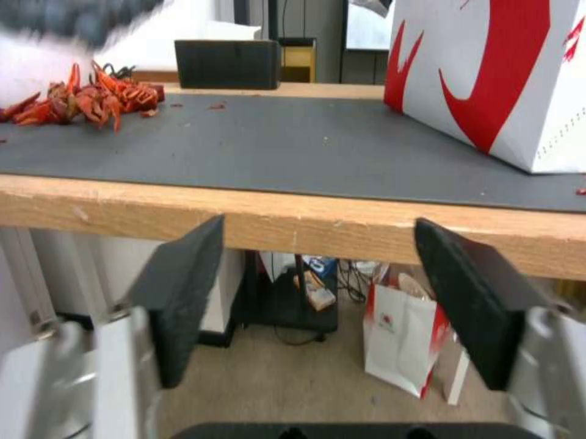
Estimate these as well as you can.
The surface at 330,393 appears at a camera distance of 1.017m.
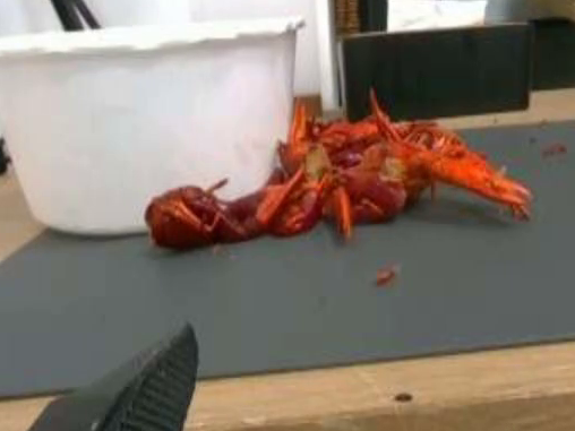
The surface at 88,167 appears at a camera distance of 0.364m.
